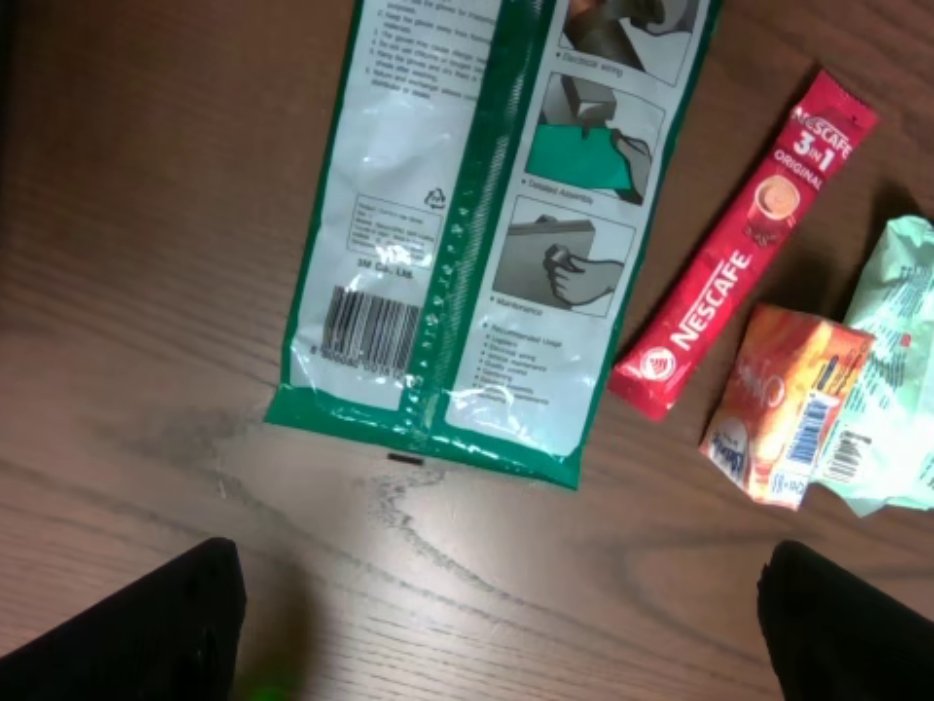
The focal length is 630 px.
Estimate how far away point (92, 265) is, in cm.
25.9
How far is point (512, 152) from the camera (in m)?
0.24
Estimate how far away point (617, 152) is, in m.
0.24
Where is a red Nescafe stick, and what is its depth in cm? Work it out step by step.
Location: (831, 119)
Endpoints: (629, 400), (850, 93)
Size in the image = √((850 − 629)² + (400 − 93)²) = 378 px
Actual size ≈ 15.4 cm
Depth = focal length × actual size / size in the image = 630 × 15.4 / 378 = 25.7 cm
